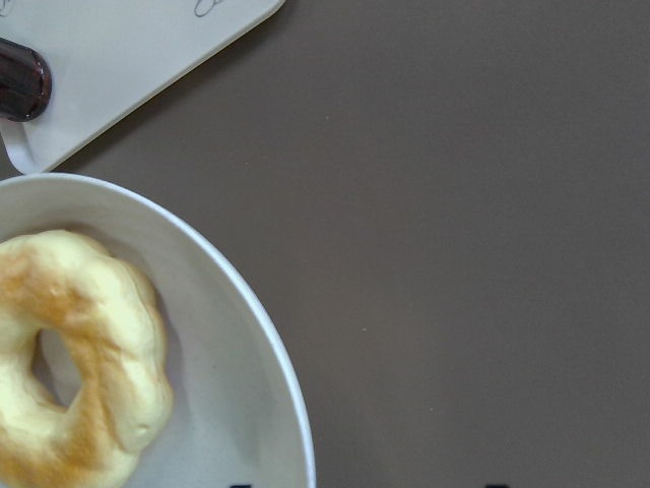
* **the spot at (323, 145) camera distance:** 323mm
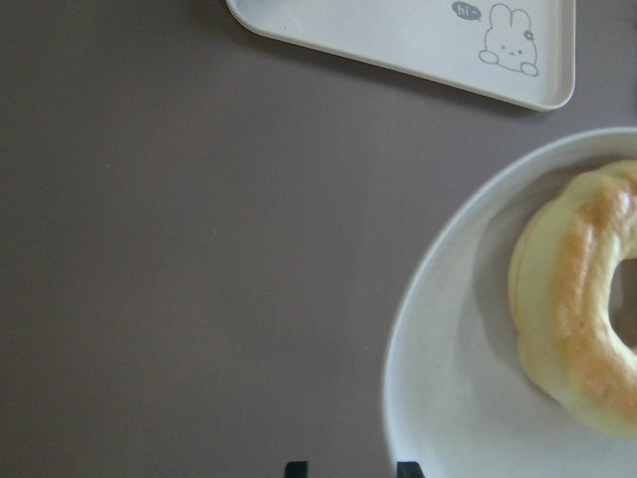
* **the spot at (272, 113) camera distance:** 342mm
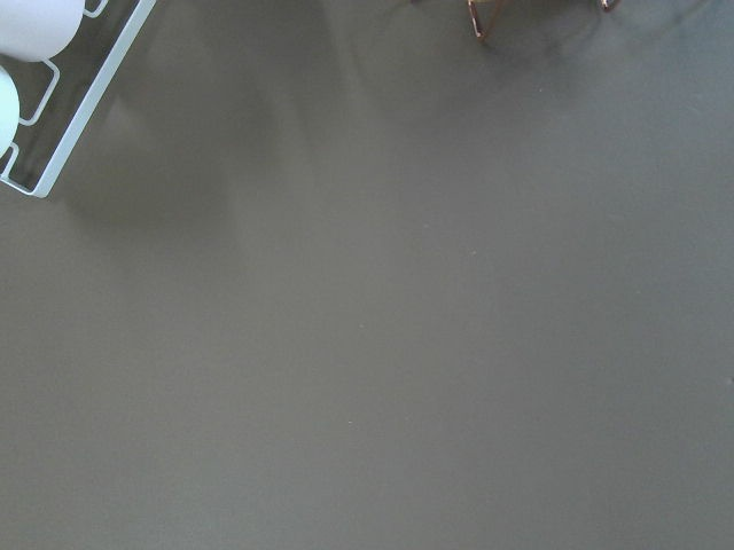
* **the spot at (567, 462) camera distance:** 353mm
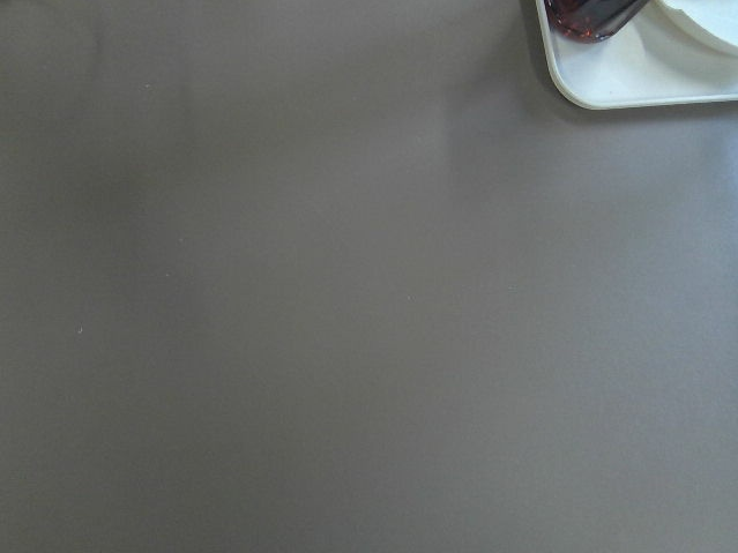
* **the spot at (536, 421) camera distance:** 350mm
